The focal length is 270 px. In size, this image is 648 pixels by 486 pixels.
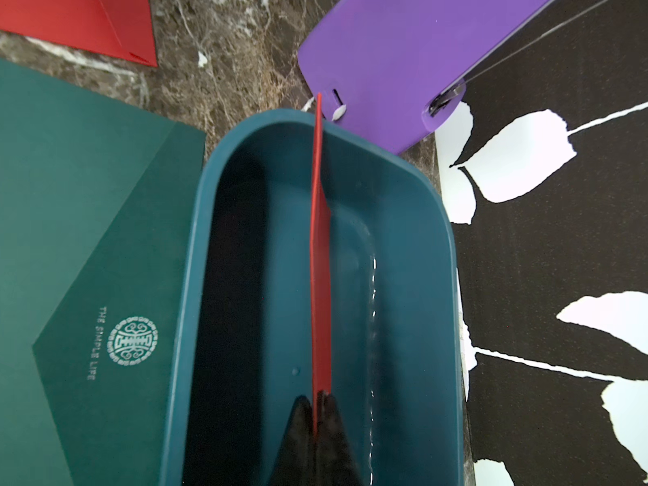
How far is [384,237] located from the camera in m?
0.217

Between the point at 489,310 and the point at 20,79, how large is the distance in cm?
40.3

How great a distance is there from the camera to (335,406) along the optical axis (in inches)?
3.26

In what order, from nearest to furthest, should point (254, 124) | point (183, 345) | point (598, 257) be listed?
point (183, 345), point (254, 124), point (598, 257)

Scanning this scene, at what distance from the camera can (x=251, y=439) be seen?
15.4 centimetres

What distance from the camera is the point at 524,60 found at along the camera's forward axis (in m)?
0.289

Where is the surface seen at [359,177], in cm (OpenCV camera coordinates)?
(2.1, -3.8, 17.3)

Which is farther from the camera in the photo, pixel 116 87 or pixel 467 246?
pixel 467 246

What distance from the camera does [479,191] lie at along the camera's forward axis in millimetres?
323

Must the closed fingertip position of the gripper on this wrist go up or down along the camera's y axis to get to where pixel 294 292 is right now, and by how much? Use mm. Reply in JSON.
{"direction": "up", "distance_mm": 22}

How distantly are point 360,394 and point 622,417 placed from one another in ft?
0.745

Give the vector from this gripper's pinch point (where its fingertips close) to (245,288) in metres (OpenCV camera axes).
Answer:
(-0.044, -0.027, 0.069)

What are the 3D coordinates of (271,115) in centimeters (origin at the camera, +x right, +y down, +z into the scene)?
(-2.2, -4.9, 11.3)

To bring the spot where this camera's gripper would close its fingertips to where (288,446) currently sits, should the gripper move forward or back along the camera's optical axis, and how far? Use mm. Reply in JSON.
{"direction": "back", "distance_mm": 27}

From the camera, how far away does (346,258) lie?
0.699 feet

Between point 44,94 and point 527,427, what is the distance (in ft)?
1.471

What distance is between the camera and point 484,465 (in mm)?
320

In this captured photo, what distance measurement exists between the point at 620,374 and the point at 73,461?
0.379 meters

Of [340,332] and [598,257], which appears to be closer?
[340,332]

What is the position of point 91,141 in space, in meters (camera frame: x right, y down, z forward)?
(-0.113, -0.046, 0.128)

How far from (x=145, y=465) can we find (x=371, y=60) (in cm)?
24.4

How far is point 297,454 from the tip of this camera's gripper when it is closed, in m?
0.030

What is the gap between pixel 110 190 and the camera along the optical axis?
13.0cm

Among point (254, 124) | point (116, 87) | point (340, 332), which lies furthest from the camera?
point (340, 332)

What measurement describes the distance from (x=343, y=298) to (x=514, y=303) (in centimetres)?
20.9

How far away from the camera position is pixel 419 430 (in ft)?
0.594
